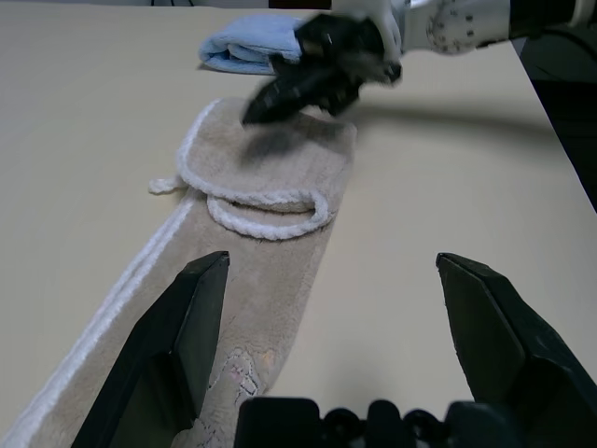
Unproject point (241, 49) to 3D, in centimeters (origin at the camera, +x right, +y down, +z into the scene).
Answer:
(-6.3, -19.4, 39.5)

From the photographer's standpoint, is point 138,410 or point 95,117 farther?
point 95,117

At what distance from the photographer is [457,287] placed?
0.103m

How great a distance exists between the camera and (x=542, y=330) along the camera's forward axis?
0.245 ft

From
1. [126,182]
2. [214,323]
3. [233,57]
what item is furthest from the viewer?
[233,57]

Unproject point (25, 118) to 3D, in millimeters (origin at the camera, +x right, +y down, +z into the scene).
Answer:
(-278, -112, 369)

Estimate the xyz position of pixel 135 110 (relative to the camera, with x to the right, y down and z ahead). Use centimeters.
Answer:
(-16.6, -11.9, 37.1)

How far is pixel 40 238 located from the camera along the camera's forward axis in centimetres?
25.5

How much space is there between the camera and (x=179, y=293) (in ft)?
0.297

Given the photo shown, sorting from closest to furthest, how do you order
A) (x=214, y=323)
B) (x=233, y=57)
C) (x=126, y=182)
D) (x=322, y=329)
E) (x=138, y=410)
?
(x=138, y=410)
(x=214, y=323)
(x=322, y=329)
(x=126, y=182)
(x=233, y=57)

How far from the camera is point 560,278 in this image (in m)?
0.231

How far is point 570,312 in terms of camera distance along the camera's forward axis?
0.214m

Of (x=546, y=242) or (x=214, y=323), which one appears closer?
(x=214, y=323)

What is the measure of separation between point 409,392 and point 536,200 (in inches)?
7.49

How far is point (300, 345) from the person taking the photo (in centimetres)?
20.4

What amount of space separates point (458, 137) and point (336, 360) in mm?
249

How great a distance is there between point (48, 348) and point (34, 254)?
0.251ft

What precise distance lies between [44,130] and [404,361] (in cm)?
38.0

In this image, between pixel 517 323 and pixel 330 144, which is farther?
pixel 330 144

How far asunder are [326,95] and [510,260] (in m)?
0.177

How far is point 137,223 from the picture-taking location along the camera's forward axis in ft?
0.862

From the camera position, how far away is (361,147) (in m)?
0.341

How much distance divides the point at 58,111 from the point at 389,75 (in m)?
0.335
